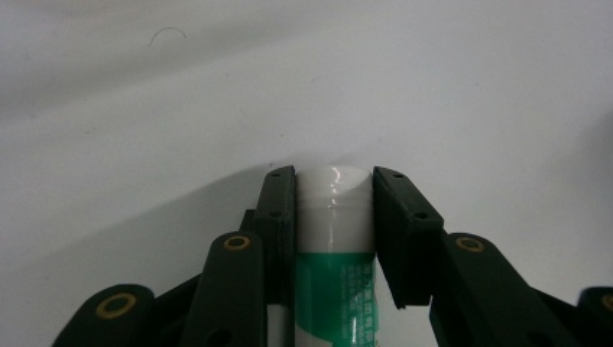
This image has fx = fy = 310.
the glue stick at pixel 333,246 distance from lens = 0.076 m.
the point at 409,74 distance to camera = 0.146 m.
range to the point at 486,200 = 0.143 m.
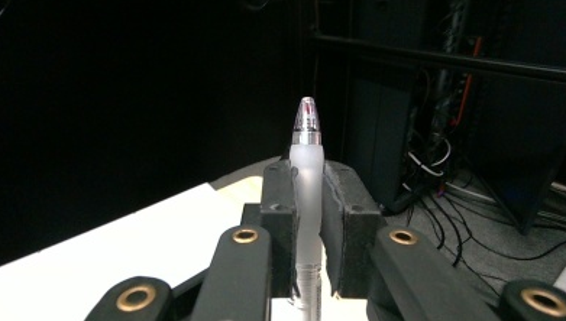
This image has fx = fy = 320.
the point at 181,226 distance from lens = 0.439 m.
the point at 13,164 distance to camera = 0.789 m.
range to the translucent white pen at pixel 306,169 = 0.089 m.
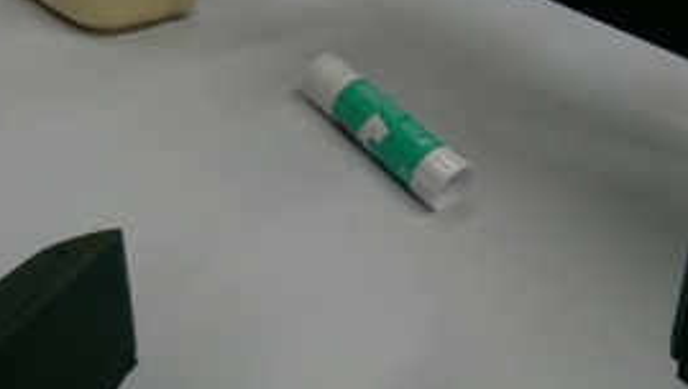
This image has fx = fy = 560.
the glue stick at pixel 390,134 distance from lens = 0.248 m.
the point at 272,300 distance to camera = 0.188 m.
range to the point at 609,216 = 0.283 m.
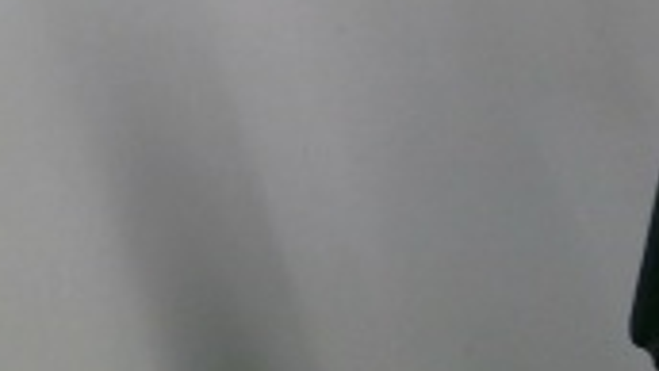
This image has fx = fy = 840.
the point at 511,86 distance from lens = 0.190 m.
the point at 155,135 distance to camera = 0.173 m.
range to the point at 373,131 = 0.183 m.
